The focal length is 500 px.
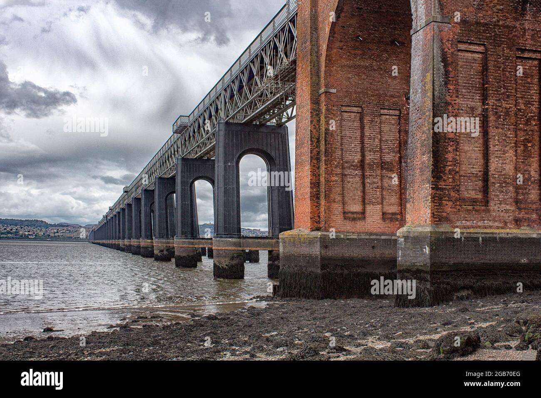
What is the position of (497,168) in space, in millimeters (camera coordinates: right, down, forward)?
(5120, -682, 11234)

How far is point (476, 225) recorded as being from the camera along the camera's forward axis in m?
10.9

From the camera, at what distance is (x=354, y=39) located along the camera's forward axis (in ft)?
51.0

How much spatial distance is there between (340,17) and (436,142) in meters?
6.40

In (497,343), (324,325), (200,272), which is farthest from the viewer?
(200,272)

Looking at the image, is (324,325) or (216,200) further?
(216,200)

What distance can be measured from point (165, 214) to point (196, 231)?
12.9 feet

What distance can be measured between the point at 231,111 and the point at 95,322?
21.9m

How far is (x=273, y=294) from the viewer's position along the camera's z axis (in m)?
16.3

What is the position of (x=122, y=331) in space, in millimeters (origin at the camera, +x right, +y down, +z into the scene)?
(-3062, 2743, 10289)

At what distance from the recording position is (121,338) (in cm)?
927

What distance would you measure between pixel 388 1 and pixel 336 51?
2150 mm

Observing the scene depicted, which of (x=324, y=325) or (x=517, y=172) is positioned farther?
(x=517, y=172)

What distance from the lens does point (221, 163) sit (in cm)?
2966

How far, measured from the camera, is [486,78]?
37.1ft

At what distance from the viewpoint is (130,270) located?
127 feet

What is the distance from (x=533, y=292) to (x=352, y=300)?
4.77 metres

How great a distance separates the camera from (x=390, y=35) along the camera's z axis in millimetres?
15820

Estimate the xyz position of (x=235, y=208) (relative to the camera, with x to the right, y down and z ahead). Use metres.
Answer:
(-2.06, 0.55, 29.47)

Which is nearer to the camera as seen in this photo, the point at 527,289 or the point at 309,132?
the point at 527,289

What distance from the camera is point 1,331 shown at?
37.2 ft

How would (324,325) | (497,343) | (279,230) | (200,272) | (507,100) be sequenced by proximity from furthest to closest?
(200,272) → (279,230) → (507,100) → (324,325) → (497,343)

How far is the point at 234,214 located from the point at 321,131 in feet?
48.1
